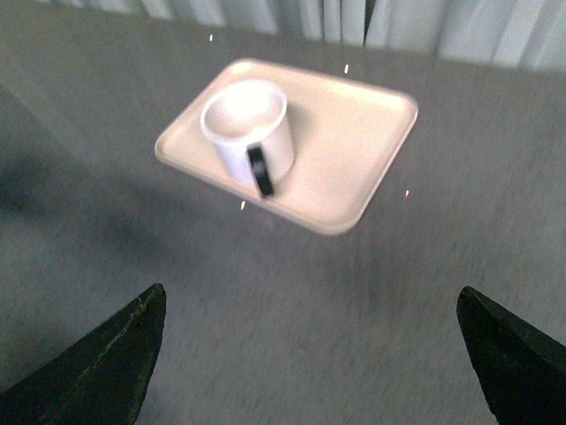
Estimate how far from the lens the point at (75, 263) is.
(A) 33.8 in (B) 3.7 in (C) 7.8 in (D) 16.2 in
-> D
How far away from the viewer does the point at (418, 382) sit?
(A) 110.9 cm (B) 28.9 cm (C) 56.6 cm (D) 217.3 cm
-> B
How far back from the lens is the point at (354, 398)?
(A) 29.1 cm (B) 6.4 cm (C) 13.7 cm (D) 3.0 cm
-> A
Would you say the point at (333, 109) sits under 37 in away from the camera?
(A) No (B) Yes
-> B
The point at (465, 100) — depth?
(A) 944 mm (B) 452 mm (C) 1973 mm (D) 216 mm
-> B
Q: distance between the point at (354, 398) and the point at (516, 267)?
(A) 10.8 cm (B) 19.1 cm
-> B
